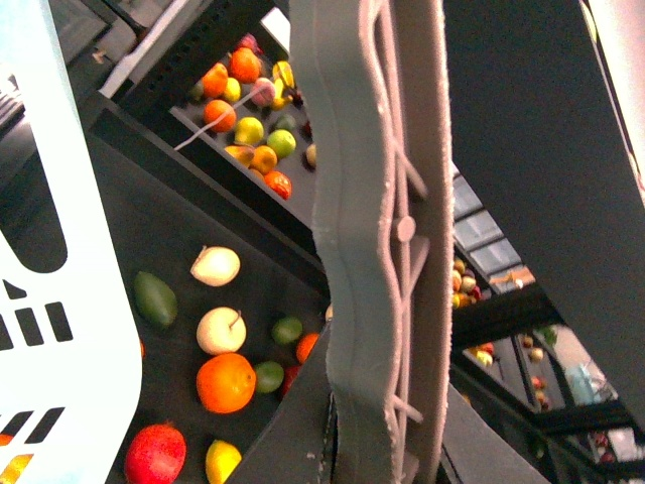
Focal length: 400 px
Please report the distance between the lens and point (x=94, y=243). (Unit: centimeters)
21.1

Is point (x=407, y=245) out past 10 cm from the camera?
no

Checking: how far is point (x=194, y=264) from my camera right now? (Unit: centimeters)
71.0

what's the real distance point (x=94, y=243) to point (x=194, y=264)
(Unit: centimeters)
51.1

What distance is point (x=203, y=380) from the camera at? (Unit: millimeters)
605

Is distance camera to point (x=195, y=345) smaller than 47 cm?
no

